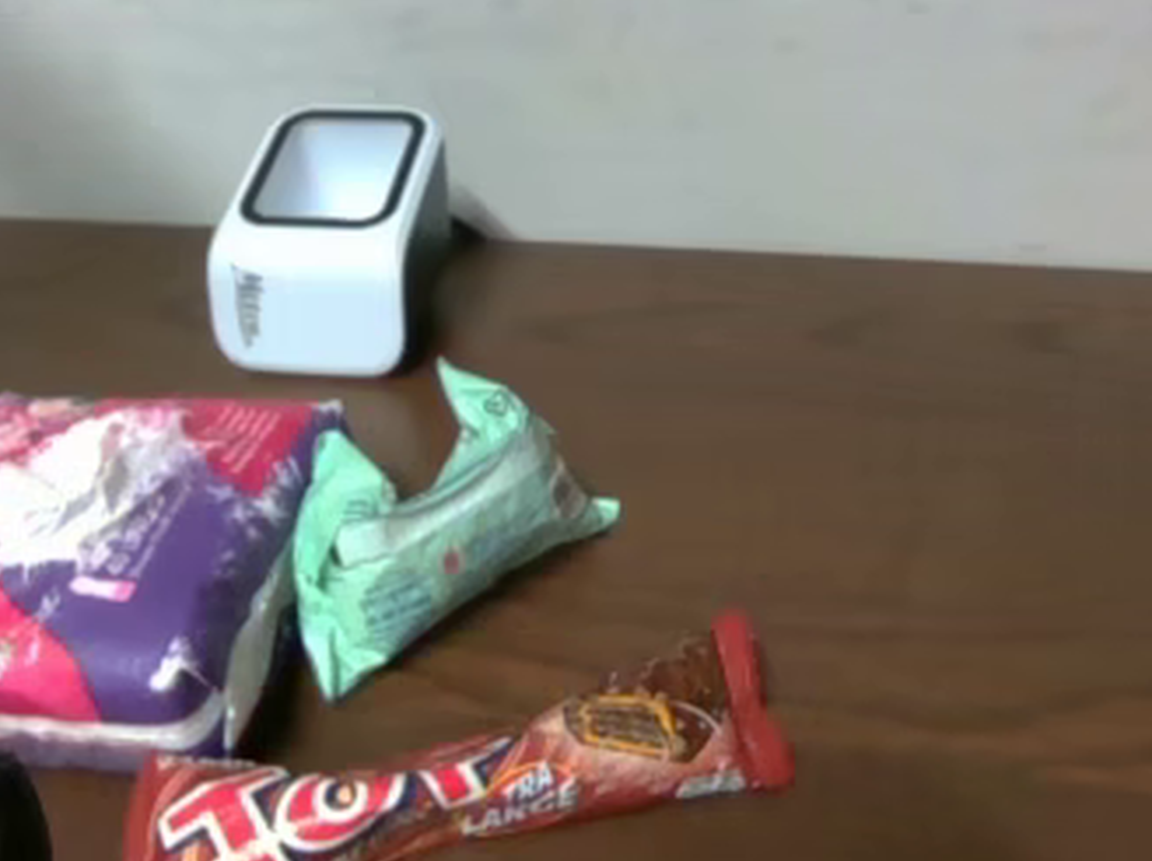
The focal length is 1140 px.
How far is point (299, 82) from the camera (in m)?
0.600
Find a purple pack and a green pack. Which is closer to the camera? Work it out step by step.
Purple pack: pixel (43, 610), depth: about 28.8 cm
Green pack: pixel (393, 558), depth: about 32.7 cm
Comparison: 28.8 < 32.7
Closer: purple pack
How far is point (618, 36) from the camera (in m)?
0.555
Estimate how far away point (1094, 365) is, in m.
0.490
